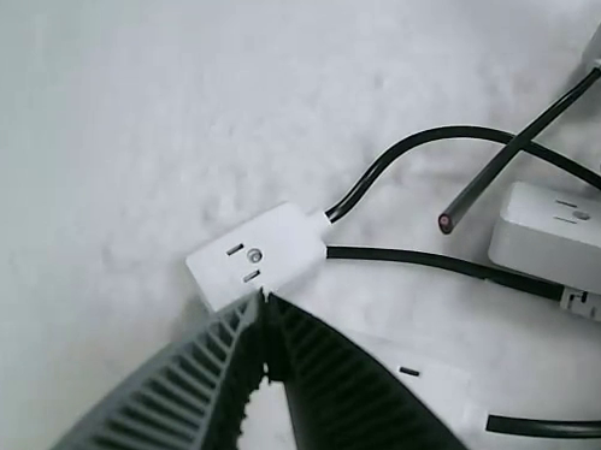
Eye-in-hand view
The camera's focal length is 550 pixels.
Of the two, the small white outlet socket at 258,255 and pixel 330,386, the one nearest the camera is pixel 330,386.
The distance between the lens and pixel 241,394 is 0.108 m.
A string stretched from pixel 241,394 to the small white outlet socket at 258,255 would measure 0.080 m.
The larger white outlet at 581,238 appears at a camera distance of 0.163 m.
Along the camera's viewing axis, pixel 133,426 is 0.090 m out.
The distance from the larger white outlet at 581,238 to pixel 330,386 is 0.101 m.
Measured from the camera, pixel 290,329 is 0.120 m away.
